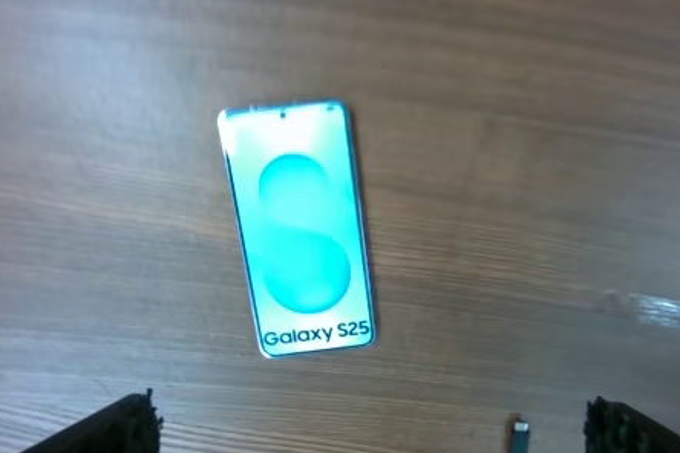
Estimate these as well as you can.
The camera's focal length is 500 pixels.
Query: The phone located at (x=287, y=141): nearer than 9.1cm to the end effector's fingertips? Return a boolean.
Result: false
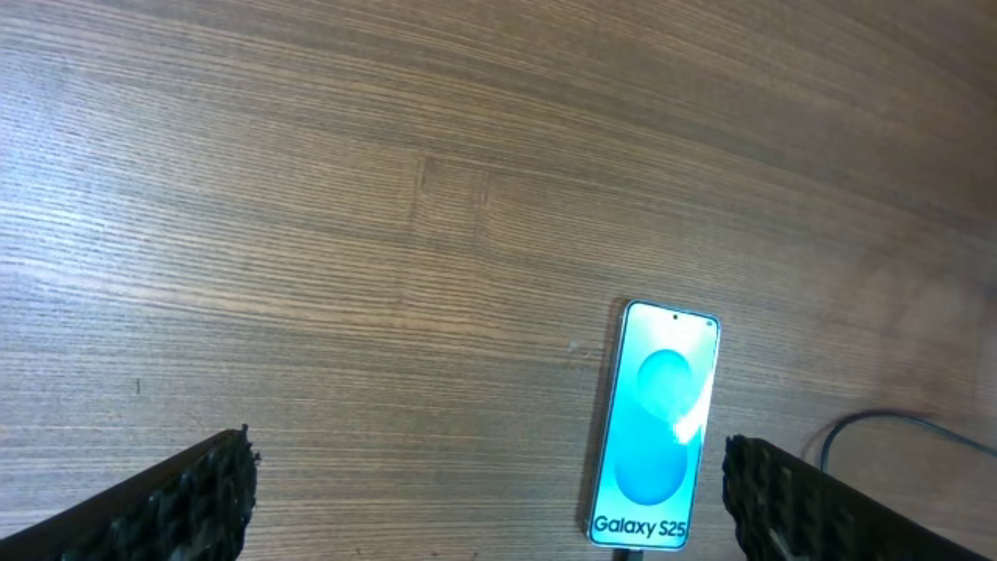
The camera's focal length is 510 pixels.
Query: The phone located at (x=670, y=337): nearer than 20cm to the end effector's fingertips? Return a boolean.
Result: false
